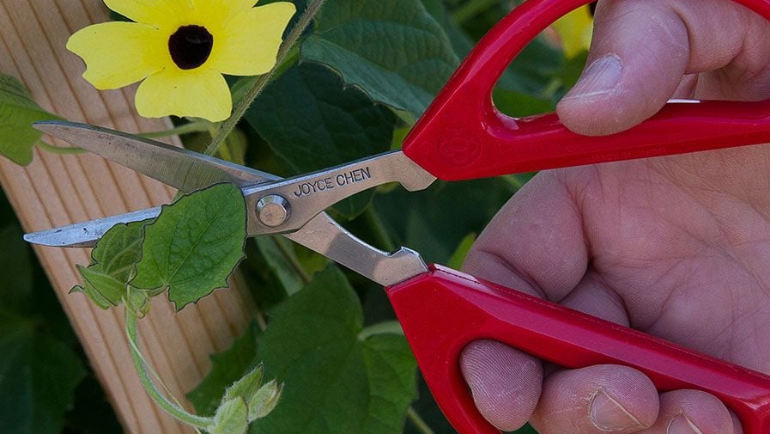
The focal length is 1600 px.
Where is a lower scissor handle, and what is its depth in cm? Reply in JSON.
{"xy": [576, 345], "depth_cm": 32.6}
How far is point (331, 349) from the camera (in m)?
0.34
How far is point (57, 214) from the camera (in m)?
0.31
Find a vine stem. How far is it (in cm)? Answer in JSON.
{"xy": [304, 18], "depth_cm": 29.3}
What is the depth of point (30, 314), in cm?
38.3
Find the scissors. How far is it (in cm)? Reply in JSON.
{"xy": [524, 149], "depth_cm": 31.3}
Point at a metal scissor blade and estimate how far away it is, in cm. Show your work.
Location: (155, 157)
Endpoints: (33, 125), (281, 180)
Span in pixels = √((281 − 33)² + (180 − 125)²) = 254 px
Real span ≈ 4.8 cm
Distance = focal length × real span / span in pixels = 1600 × 4.8 / 254 = 30.2 cm
